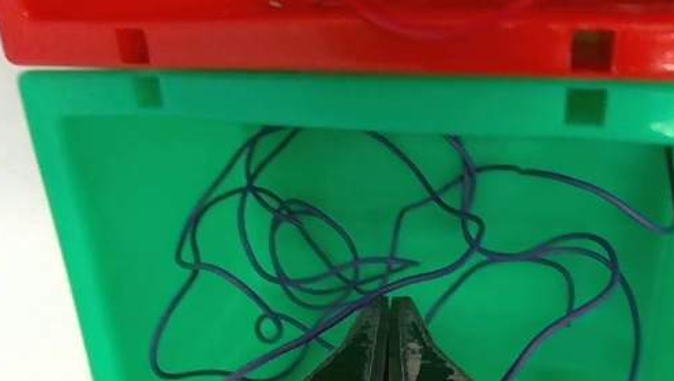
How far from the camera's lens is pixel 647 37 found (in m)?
0.092

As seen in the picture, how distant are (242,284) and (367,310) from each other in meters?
0.074

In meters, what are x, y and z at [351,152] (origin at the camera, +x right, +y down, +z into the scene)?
(0.005, -0.012, 0.198)

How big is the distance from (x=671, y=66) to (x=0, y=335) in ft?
1.046

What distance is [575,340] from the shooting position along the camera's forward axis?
0.625ft

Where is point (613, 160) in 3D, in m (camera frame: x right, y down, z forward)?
(0.082, -0.009, 0.169)

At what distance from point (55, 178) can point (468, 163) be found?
0.373 feet

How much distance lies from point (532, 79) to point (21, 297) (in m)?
0.270

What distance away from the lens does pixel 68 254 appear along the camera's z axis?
15.5 centimetres

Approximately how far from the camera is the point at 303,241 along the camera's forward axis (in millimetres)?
213

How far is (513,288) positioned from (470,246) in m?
0.021

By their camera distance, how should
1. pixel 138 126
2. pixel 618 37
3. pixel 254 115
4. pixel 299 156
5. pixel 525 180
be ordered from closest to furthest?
pixel 618 37
pixel 254 115
pixel 138 126
pixel 525 180
pixel 299 156

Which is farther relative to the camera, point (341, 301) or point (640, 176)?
point (341, 301)

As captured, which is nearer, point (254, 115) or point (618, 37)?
point (618, 37)

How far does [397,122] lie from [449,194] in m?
0.083

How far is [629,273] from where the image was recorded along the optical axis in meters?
0.177

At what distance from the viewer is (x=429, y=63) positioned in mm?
106

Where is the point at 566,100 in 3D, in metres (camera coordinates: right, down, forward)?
(0.040, -0.016, 0.100)

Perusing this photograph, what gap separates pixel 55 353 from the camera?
0.294 metres

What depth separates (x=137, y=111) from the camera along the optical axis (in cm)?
13.3

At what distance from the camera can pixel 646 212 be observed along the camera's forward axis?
17.0cm

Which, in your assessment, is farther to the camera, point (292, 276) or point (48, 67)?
point (292, 276)

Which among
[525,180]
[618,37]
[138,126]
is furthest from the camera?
[525,180]
